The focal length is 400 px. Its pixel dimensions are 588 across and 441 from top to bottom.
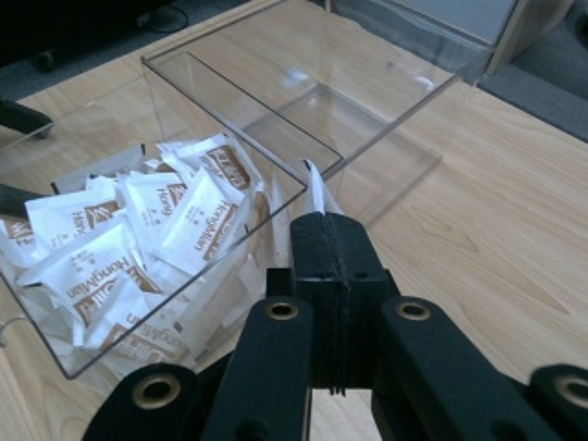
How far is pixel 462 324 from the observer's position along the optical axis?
0.275 m

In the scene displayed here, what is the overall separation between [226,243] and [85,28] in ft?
4.740

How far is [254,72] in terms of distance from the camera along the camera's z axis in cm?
35.4

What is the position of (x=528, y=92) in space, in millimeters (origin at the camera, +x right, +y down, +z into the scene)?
(792, -433, 1355)

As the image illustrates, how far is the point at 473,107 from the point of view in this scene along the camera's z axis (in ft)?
1.342

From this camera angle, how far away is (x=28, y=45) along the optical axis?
4.010ft

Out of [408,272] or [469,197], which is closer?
[408,272]

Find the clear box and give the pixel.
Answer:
(203, 78)

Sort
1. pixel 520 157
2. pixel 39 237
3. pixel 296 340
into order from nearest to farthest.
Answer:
pixel 296 340 < pixel 39 237 < pixel 520 157

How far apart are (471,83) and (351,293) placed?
0.878 ft

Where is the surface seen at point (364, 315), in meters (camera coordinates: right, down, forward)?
(0.014, 0.019, 0.082)

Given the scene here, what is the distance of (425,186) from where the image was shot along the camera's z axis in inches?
13.68

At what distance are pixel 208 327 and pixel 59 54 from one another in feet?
4.742

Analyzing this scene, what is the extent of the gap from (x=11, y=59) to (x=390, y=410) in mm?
1547

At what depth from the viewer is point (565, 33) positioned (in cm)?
157.9

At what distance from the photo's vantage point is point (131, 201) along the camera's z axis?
0.791 ft

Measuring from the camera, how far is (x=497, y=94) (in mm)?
1348
